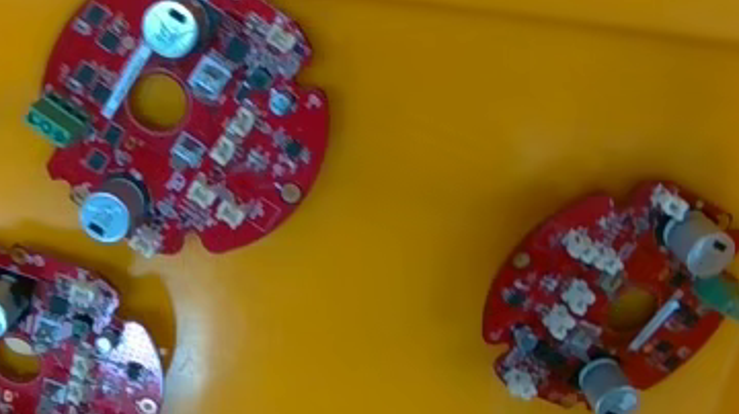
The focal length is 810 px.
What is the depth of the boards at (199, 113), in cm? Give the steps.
Physical size ≈ 9.1 cm
Endpoints: (29, 122), (327, 107)
Size in the image = √((327 − 29)² + (122 − 107)²) = 298 px
Distance from the camera = focal length × physical size / size in the image = 810 × 9.1 / 298 = 24.7 cm
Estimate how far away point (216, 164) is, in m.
0.253
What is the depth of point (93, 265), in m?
0.279
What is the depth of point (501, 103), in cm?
25.8
